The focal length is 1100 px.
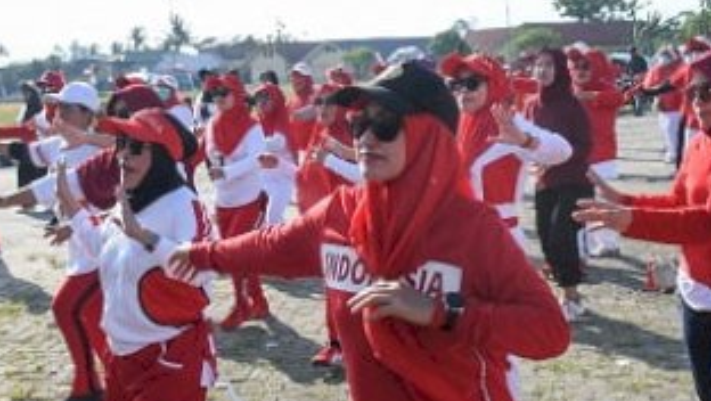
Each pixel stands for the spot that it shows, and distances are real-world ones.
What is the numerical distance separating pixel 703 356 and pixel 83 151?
201 inches

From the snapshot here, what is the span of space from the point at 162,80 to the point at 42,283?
2.71 metres

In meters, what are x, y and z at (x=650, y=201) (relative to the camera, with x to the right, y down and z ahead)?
(1.25, 0.01, 4.57)

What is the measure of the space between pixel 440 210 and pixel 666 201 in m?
1.80

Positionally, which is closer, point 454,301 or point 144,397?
point 454,301

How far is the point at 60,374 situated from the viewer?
28.2 ft

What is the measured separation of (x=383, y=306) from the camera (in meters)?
2.88

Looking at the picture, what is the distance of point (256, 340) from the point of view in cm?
932

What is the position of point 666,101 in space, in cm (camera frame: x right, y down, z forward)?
(470, -149, 1629)

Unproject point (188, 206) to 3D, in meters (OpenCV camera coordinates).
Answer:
(-0.70, 0.02, 4.80)

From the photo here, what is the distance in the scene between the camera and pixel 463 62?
7.66 meters

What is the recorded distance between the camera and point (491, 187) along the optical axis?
8.11 metres

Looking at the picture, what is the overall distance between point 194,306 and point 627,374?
4.00 m

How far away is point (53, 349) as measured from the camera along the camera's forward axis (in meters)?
9.45

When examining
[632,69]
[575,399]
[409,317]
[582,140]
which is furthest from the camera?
[632,69]

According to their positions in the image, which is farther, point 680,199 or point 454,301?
point 680,199

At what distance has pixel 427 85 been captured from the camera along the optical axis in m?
3.21

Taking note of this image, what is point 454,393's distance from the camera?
309 centimetres

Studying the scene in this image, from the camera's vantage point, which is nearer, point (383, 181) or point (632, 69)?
point (383, 181)

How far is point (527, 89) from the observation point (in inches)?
588

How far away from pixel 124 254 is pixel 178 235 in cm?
24

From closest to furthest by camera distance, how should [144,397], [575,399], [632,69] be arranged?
1. [144,397]
2. [575,399]
3. [632,69]

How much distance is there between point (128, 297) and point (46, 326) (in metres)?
6.12
